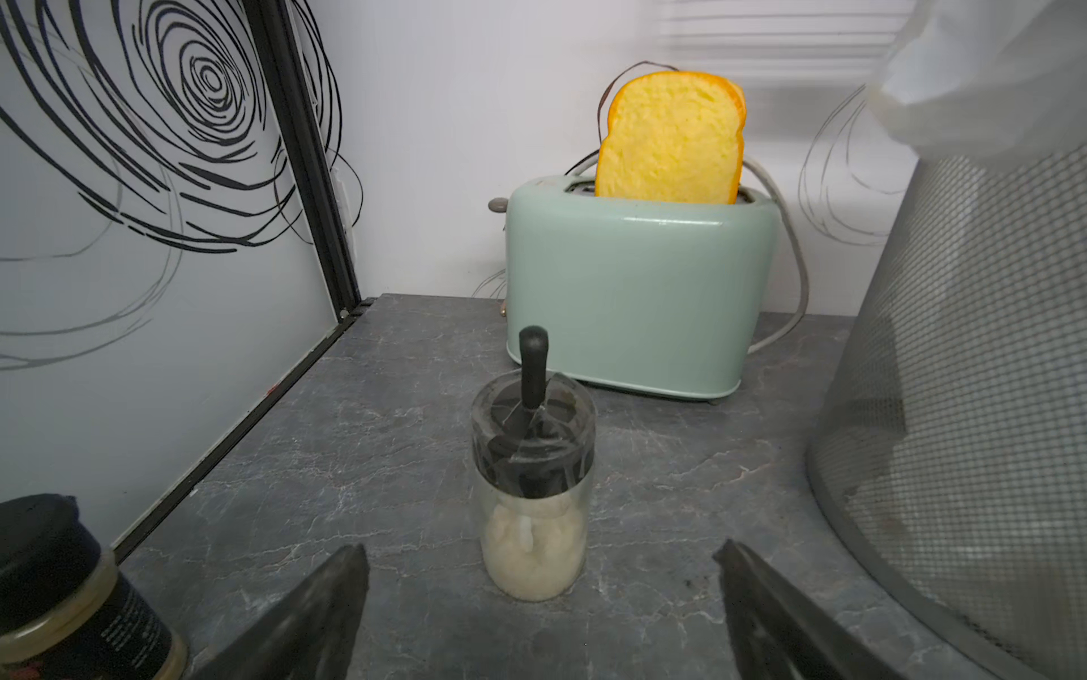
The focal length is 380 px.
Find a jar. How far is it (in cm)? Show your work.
Location: (534, 414)
Opposite edges: (472, 464), (593, 464)
Apparent span = 593 - 472 = 121 px
Real span ~ 5.7 cm
Depth = focal length * real span / apparent span = 380 * 5.7 / 121 = 17.9 cm
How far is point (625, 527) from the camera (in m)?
0.255
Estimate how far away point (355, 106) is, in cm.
46.3
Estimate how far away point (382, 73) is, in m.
0.445
